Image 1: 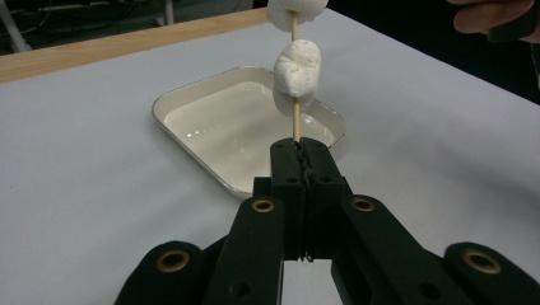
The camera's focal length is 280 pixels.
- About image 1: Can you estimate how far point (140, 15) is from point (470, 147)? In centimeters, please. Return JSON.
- {"estimate_cm": 199.3}
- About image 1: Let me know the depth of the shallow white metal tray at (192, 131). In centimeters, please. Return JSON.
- {"estimate_cm": 26.6}
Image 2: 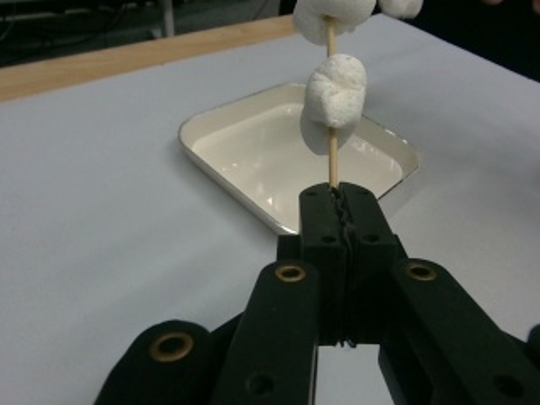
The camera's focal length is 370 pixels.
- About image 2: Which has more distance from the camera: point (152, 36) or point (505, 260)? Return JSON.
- {"estimate": "point (152, 36)"}
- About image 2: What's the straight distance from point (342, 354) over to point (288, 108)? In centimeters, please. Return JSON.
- {"estimate_cm": 23.4}
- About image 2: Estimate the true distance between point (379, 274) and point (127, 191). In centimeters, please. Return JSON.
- {"estimate_cm": 21.8}
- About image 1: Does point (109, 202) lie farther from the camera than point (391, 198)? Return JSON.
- {"estimate": false}
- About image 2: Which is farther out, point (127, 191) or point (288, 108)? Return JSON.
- {"estimate": "point (288, 108)"}
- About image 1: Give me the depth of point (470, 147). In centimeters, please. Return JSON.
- {"estimate_cm": 31.7}
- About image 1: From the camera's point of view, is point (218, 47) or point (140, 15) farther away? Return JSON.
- {"estimate": "point (140, 15)"}
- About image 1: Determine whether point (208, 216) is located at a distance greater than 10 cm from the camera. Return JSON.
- {"estimate": true}
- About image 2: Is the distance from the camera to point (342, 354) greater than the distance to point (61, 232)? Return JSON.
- {"estimate": false}
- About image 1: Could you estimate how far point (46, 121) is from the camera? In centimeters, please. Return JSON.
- {"estimate_cm": 25.0}
